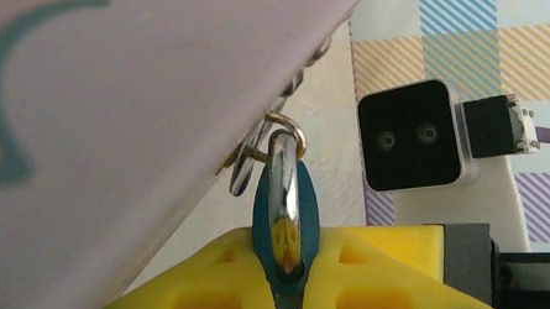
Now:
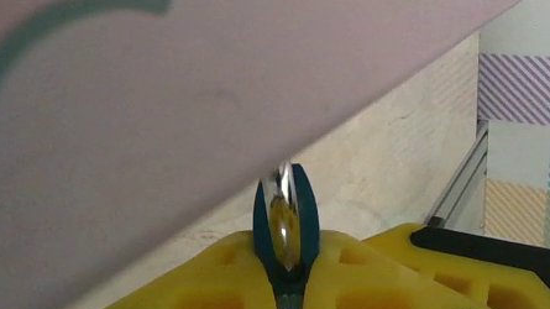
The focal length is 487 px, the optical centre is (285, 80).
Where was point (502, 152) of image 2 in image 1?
hidden
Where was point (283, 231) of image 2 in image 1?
moved
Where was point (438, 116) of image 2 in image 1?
hidden
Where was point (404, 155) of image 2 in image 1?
hidden
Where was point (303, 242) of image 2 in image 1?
on the gripper
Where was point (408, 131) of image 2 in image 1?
hidden
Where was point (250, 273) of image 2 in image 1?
on the gripper
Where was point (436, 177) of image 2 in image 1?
out of view
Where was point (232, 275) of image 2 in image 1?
on the gripper
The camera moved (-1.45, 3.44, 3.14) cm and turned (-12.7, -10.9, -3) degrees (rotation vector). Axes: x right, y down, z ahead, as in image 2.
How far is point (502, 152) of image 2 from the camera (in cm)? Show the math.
Match in image 1: hidden, so can't triangulate
Estimated depth ≈ 63.5 cm
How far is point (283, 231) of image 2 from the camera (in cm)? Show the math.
Match in image 1: it moved, so can't triangulate
Estimated depth ≈ 8.1 cm
